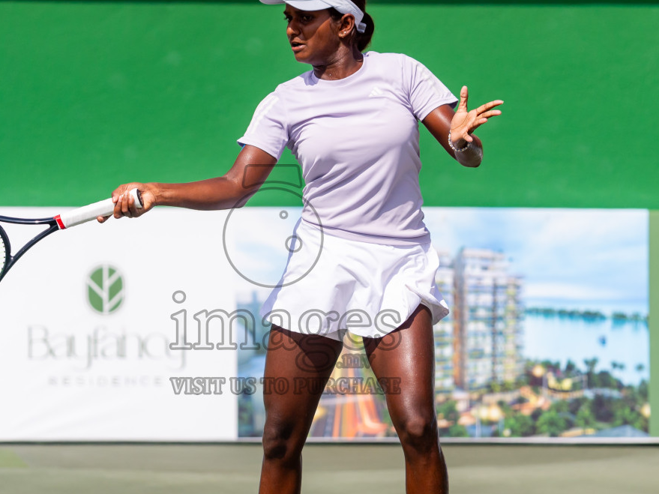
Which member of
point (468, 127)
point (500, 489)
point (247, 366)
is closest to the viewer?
point (468, 127)

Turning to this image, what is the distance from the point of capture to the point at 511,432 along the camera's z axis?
48.9 feet

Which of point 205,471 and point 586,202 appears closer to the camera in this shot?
point 205,471

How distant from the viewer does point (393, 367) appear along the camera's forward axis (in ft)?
22.8

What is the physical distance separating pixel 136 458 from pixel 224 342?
113cm

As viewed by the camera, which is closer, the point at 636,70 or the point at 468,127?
the point at 468,127

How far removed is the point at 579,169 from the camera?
15965 mm

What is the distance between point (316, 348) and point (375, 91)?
2.37ft

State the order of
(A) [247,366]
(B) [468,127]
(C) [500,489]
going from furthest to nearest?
(A) [247,366]
(C) [500,489]
(B) [468,127]

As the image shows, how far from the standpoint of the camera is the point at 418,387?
6872 millimetres

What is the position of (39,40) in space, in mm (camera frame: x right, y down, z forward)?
(-1777, -1268, 15810)

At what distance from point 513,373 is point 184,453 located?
2.00 metres

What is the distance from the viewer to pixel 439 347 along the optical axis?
48.5 ft

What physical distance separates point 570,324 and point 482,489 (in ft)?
8.85

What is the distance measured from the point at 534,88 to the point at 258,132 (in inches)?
346

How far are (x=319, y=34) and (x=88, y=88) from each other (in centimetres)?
887

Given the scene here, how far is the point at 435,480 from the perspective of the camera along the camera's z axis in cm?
698

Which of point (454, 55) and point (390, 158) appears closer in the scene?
point (390, 158)

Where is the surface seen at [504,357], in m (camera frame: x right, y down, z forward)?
(1.01, 0.63, 14.84)

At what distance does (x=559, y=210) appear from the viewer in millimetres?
15037

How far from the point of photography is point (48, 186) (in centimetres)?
1589

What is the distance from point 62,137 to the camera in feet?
52.2

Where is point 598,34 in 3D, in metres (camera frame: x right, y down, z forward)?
(1.65, -1.30, 15.88)
